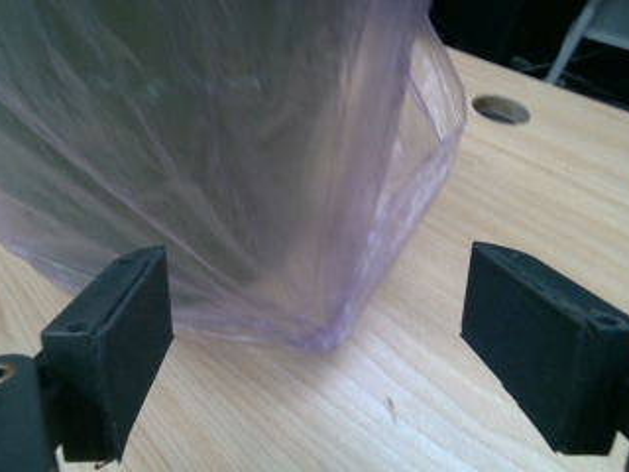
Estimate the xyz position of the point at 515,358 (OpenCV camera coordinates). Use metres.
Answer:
(0.038, 0.023, 0.084)

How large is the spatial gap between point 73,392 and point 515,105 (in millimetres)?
423

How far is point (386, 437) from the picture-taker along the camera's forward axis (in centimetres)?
18.3

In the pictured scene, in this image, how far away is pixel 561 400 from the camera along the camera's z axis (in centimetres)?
7.2

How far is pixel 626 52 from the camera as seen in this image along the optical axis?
5.878 ft

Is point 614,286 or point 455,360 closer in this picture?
point 455,360

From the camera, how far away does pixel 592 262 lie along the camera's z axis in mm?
270

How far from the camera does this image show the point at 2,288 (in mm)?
207

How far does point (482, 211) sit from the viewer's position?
291 millimetres

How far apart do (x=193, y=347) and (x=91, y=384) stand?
142 millimetres

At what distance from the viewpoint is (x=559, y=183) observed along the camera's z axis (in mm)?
322

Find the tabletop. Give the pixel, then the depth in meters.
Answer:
(500, 111), 0.387 meters

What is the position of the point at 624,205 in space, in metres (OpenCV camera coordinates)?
(0.213, -0.021, 0.312)

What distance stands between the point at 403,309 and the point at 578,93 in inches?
80.37

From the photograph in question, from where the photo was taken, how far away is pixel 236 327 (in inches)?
8.09

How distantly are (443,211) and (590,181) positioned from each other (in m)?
0.13

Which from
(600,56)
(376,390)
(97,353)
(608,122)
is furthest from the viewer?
(600,56)

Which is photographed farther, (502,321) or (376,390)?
(376,390)
